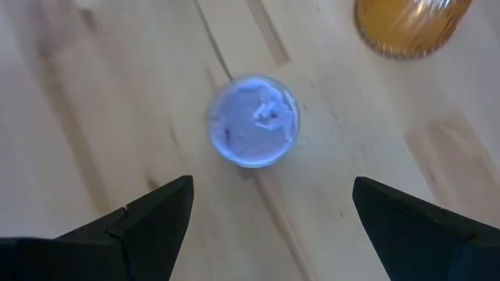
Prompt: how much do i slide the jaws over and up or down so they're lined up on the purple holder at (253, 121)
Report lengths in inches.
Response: left 0.4 inches; up 0.6 inches

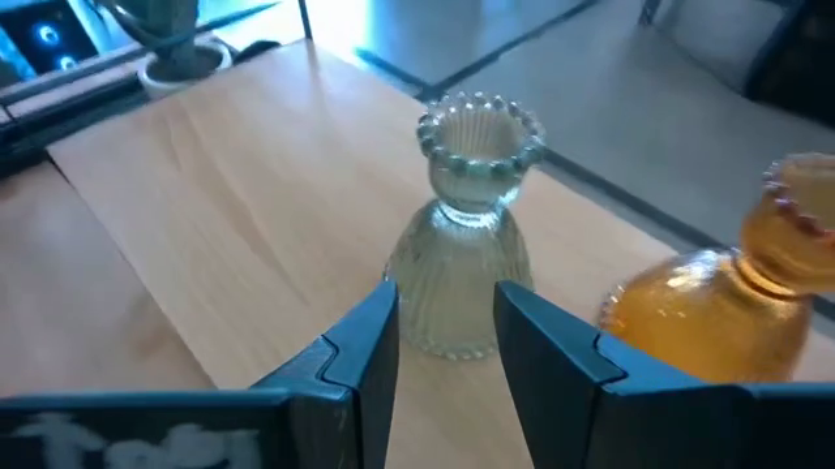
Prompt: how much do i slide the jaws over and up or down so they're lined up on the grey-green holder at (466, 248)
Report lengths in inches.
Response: right 0.3 inches; up 0.0 inches

